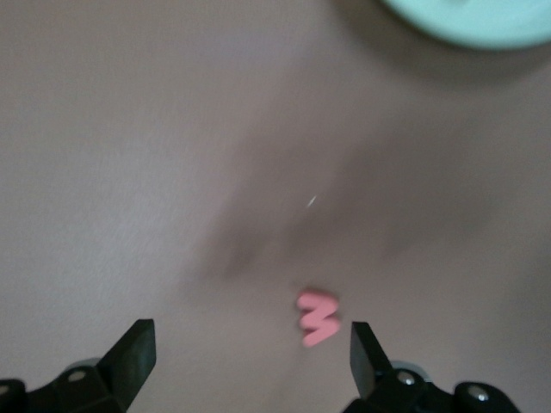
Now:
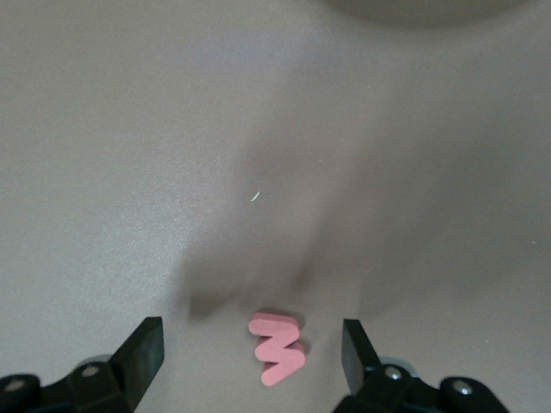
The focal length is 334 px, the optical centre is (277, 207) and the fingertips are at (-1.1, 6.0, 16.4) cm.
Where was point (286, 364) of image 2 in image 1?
[323, 331]
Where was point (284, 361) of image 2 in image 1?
[322, 329]
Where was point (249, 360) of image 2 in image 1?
[292, 328]
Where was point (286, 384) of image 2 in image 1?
[323, 346]
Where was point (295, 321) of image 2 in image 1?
[333, 298]
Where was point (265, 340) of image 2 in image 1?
[308, 312]
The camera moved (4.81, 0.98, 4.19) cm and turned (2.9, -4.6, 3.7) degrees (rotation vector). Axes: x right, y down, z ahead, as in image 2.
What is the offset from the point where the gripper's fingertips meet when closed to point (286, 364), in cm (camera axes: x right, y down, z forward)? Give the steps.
Same point in image 1: (323, 331)
Lens distortion: small
Without the rotation = (323, 331) rotated by (-2.9, 4.6, -3.7) degrees = (361, 348)
Disparity in x = 361 - 286 = 75 px
Pixels from centre = 361 - 277 = 84 px
Depth = (focal length · move right - pixels from centre · move ahead) / disparity = (334 · 4.81 - 84 · 4.19) / 75 = (1606.54 - 351.96) / 75 = 1254.58 / 75 = 16.7 cm
Right of the camera = (x - centre x) · depth / focal length = (286 - 277) · 16.7 / 334 = 0.4 cm
Down from the camera = (y - centre y) · depth / focal length = (364 - 207) · 16.7 / 334 = 7.9 cm
Offset = (right, down, depth) - fingertips = (0.4, 7.9, 16.7) - (-1.1, 6.0, 16.4) = (1.5, 1.9, 0.3) cm
Between the fingers? no
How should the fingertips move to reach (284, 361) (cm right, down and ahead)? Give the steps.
Same point in image 1: (322, 329)
Lens distortion: small
Without the rotation = (322, 329) rotated by (-2.9, 4.6, -3.7) degrees = (360, 346)
Disparity in x = 360 - 284 = 76 px
Pixels from centre = 360 - 277 = 83 px
Depth = (focal length · move right - pixels from centre · move ahead) / disparity = (334 · 4.81 - 83 · 4.19) / 76 = (1606.54 - 347.77) / 76 = 1258.77 / 76 = 16.6 cm
Right of the camera = (x - centre x) · depth / focal length = (284 - 277) · 16.6 / 334 = 0.3 cm
Down from the camera = (y - centre y) · depth / focal length = (361 - 207) · 16.6 / 334 = 7.7 cm
Offset = (right, down, depth) - fingertips = (0.3, 7.7, 16.6) - (-1.1, 6.0, 16.4) = (1.4, 1.7, 0.2) cm
Between the fingers? maybe
